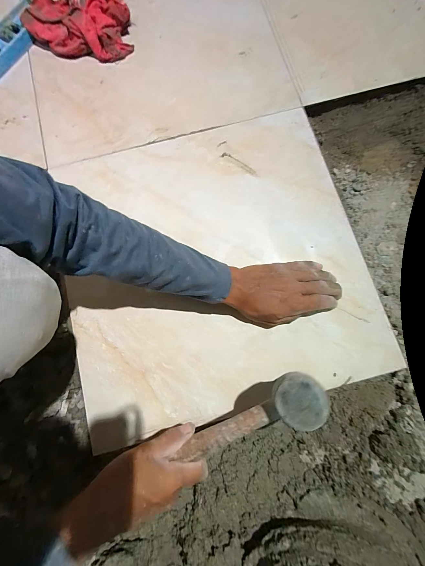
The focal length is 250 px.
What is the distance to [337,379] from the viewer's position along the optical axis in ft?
1.247

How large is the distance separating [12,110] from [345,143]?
26.40 inches

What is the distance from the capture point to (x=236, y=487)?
1.142 ft

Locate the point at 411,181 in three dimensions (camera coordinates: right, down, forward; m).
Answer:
(0.392, -0.199, 0.503)

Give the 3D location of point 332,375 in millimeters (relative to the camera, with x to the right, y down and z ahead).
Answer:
(184, 144, 382)

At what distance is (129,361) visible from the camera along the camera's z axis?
0.383 m

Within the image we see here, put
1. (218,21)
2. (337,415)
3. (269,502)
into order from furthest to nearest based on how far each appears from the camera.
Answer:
(218,21)
(337,415)
(269,502)

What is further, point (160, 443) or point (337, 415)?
point (337, 415)

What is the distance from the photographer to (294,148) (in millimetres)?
462

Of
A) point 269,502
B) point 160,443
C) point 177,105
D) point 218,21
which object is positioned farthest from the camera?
point 218,21

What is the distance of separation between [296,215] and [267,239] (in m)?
0.067

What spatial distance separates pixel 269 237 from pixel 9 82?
24.03 inches

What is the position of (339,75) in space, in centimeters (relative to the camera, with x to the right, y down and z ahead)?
(24.6, -40.4, 49.8)

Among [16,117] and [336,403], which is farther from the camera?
[16,117]

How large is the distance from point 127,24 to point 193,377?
27.91 inches

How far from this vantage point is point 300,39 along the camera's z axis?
1.695 feet

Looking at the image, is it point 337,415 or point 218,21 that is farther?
point 218,21

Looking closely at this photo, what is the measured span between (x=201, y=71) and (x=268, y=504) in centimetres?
77.8

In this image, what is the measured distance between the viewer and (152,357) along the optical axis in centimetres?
38.4

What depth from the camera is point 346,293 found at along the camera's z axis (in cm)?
41.2

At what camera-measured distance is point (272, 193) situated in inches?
17.61

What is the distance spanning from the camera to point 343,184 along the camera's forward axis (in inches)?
19.62

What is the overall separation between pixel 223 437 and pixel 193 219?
13.28 inches
